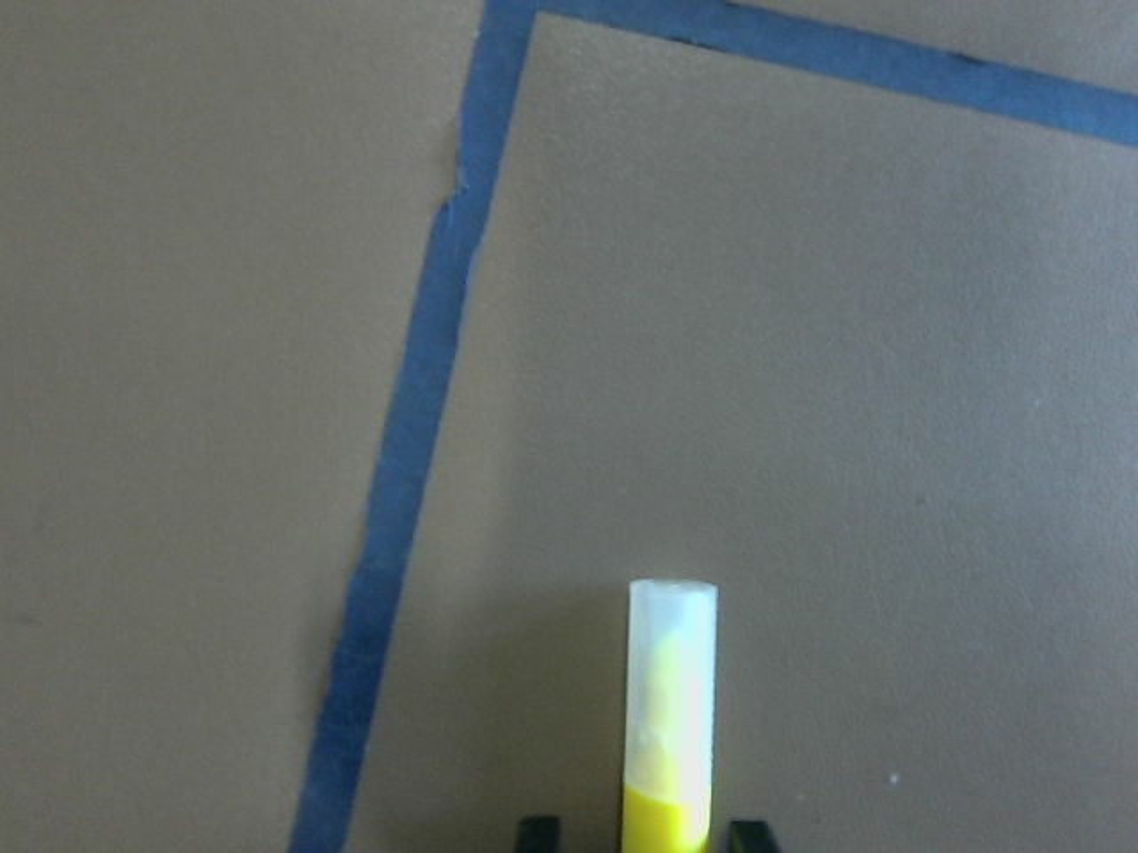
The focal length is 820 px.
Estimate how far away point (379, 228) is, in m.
0.16
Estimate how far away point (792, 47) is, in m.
0.16
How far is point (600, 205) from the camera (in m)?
0.16
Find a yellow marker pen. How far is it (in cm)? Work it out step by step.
Position in the image: (669, 711)
Endpoints: (625, 715), (711, 718)
Span in the image = √((711 - 625)² + (718 - 715)²) = 86 px
Physical span ≈ 1.6 cm
Distance = focal length × physical span / span in the image = 820 × 1.6 / 86 = 15.3 cm
